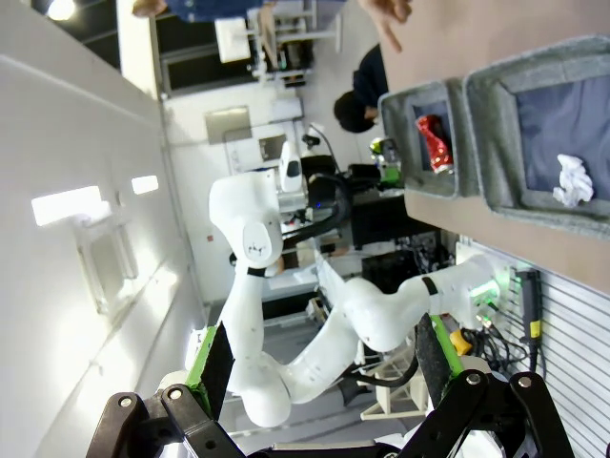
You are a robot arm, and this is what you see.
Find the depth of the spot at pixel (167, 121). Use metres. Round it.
5.29 metres from the camera.

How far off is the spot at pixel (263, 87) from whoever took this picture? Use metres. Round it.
The spot at pixel (263, 87) sits about 5.36 metres away.

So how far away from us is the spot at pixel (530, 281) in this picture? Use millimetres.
Approximately 649 millimetres.

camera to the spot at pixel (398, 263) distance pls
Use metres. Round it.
Maybe 3.08 metres.

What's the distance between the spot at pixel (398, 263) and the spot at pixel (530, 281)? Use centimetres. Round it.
Best guess: 246 centimetres.

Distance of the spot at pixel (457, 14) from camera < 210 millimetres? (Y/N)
N

